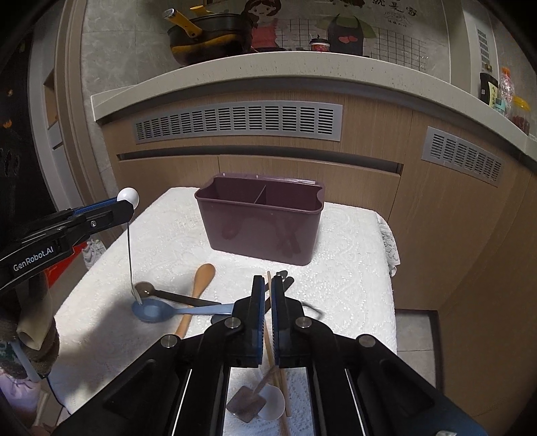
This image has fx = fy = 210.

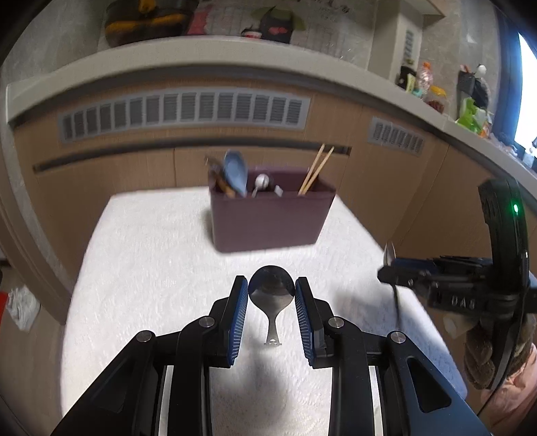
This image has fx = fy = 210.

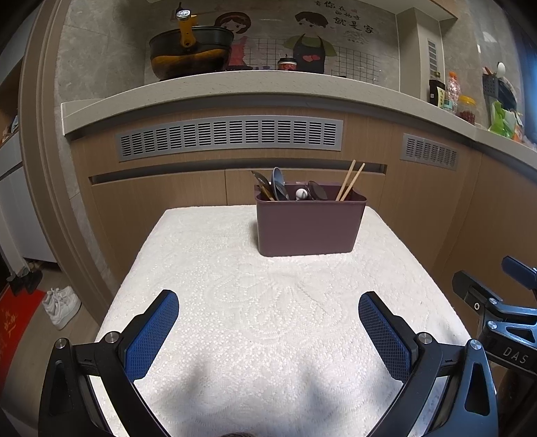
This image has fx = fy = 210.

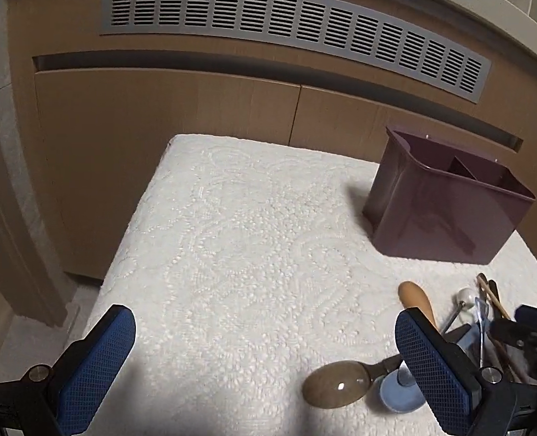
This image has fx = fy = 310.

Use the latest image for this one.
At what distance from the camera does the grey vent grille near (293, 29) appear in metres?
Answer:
0.349 meters
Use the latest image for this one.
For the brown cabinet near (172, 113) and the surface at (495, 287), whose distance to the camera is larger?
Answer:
the brown cabinet near (172, 113)
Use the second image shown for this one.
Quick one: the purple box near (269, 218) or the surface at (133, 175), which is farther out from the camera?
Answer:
the surface at (133, 175)
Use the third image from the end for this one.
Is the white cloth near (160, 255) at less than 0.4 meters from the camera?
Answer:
yes
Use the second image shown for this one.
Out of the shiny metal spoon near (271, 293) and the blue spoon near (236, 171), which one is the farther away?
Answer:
the blue spoon
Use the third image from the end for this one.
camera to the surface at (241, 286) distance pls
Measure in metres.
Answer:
0.107 meters
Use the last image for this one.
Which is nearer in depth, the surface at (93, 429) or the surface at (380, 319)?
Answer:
the surface at (93, 429)
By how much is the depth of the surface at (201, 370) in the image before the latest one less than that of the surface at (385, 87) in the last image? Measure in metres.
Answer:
0.223 meters
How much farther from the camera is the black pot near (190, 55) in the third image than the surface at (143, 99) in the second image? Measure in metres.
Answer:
0.176 meters
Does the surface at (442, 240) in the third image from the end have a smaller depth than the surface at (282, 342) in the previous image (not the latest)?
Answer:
no
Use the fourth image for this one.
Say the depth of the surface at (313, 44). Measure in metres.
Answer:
0.361 meters
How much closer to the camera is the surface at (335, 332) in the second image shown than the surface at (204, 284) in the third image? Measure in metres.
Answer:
0.234 meters
